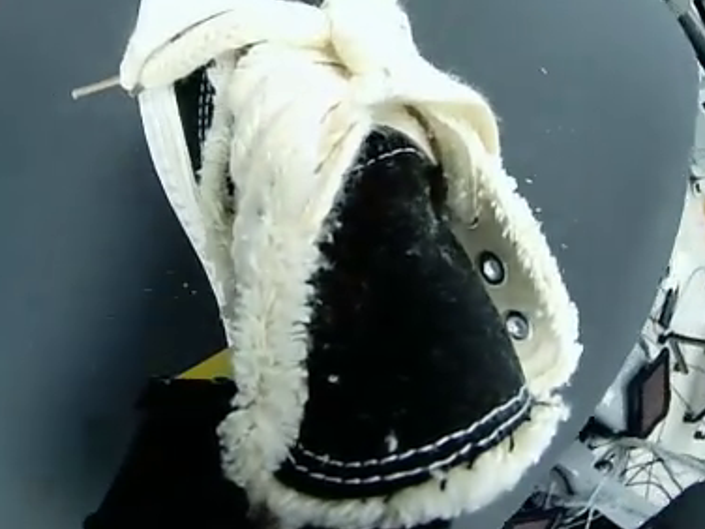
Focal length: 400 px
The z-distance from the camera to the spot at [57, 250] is 20.5 cm.
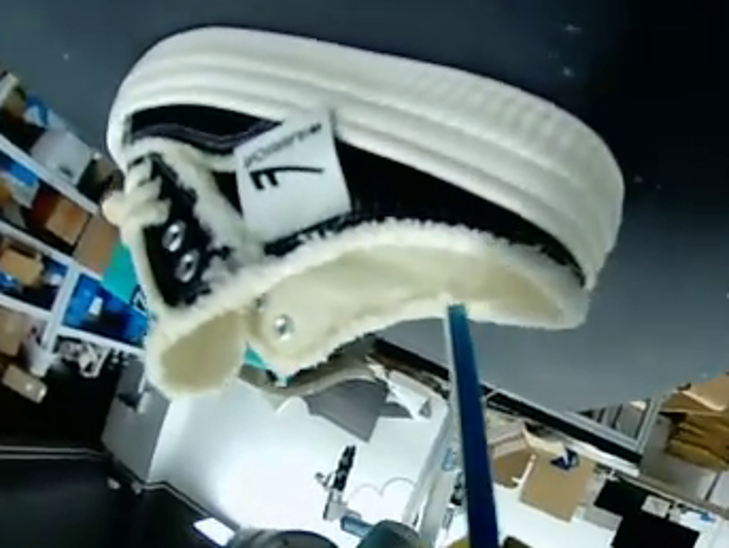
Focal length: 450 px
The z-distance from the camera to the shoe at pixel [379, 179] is 12.7 cm.
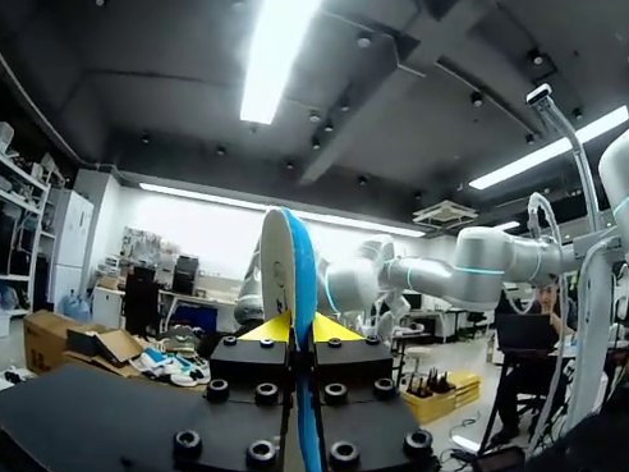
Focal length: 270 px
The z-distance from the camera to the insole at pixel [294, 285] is 10.8 cm.
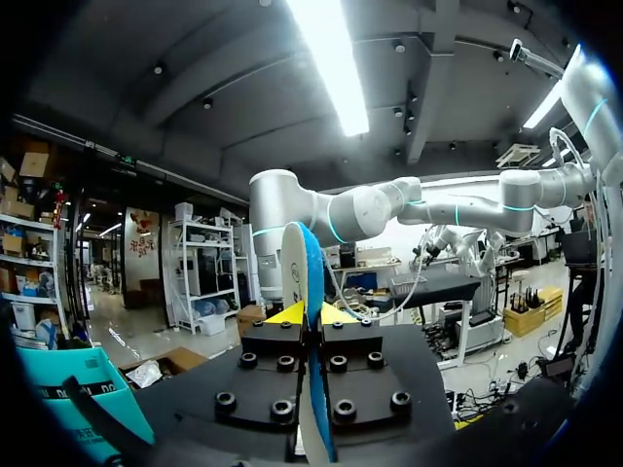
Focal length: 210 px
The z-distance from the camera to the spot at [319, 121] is 316.7 cm.
